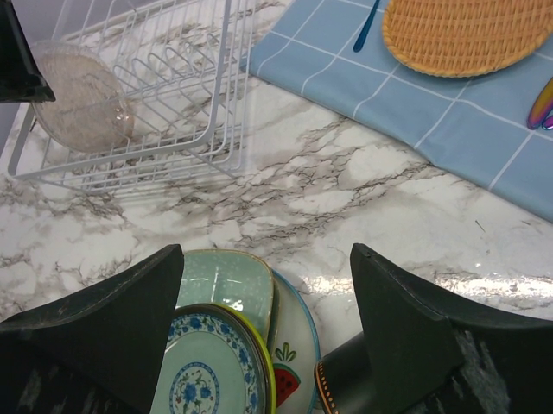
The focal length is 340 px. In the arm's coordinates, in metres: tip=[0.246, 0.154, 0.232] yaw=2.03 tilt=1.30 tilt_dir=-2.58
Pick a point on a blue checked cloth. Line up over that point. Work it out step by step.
Blue checked cloth: at (465, 124)
Where the gripper would land: (354, 308)
Error right in the image ≈ 0.135 m
Error up in the image ≈ 0.175 m
Image right, in the arm's axes = (cos(yaw), sin(yaw)) = (cos(2.03), sin(2.03)) = (-0.443, 0.896)
Image up, in the arm's axes = (-sin(yaw), cos(yaw)) = (-0.896, -0.443)
Move = error right × image right + error up × image up = 0.135 × (-0.443, 0.896) + 0.175 × (-0.896, -0.443) = (-0.217, 0.043) m
Target = tip + move = (0.246, 0.154) + (-0.217, 0.043) = (0.029, 0.197) m
Distance to move = √((-0.217)² + 0.043²) = 0.221 m
Lined up before the move (within 0.02 m)? 0.221 ≥ 0.02, so no
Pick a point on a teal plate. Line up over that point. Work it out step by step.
Teal plate: at (212, 370)
Where the gripper would land: (354, 308)
Error right in the image ≈ -0.116 m
Error up in the image ≈ -0.053 m
Image right, in the arm's axes = (cos(yaw), sin(yaw)) = (cos(2.03), sin(2.03)) = (-0.443, 0.896)
Image up, in the arm's axes = (-sin(yaw), cos(yaw)) = (-0.896, -0.443)
Move = error right × image right + error up × image up = -0.116 × (-0.443, 0.896) + (-0.053) × (-0.896, -0.443) = (0.099, -0.080) m
Target = tip + move = (0.246, 0.154) + (0.099, -0.080) = (0.345, 0.074) m
Distance to move = √(0.099² + (-0.080)²) = 0.127 m
Lined up before the move (within 0.02 m)? 0.127 ≥ 0.02, so no
